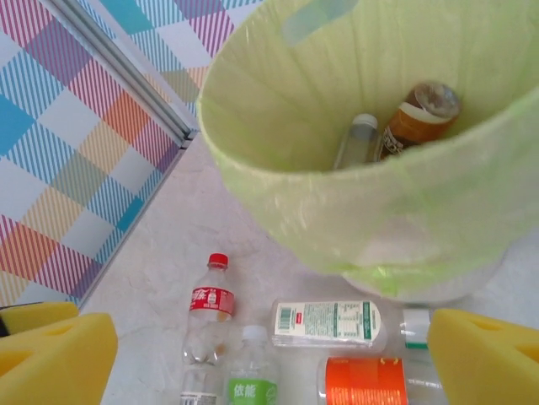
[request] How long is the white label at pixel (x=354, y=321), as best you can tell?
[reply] 11.8 centimeters
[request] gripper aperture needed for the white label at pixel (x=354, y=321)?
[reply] 3.9 centimeters
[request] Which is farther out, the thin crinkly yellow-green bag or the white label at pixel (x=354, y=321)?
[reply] The white label
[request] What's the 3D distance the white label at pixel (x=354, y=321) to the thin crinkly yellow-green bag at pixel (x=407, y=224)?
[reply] 19.7 centimeters
